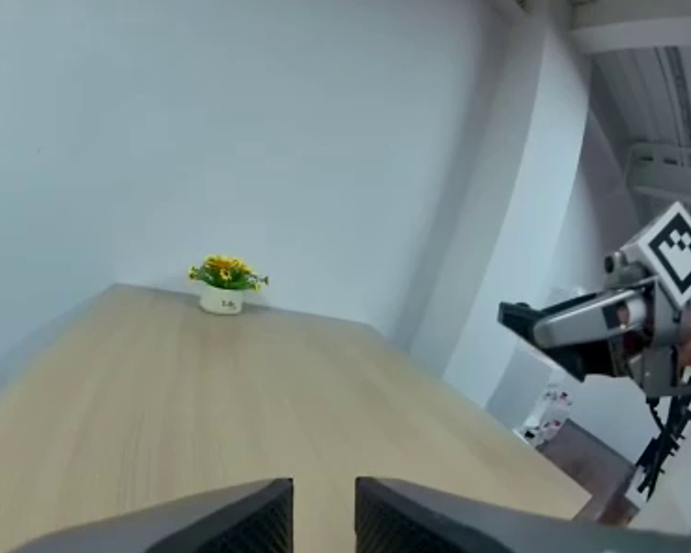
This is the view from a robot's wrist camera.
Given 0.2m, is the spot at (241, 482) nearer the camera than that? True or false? False
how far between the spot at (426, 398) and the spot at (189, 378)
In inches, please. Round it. 22in
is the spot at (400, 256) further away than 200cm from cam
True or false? False
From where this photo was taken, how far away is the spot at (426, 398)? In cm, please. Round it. 65cm
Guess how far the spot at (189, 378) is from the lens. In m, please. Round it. 0.43m
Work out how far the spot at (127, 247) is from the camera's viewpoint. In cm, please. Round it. 79cm
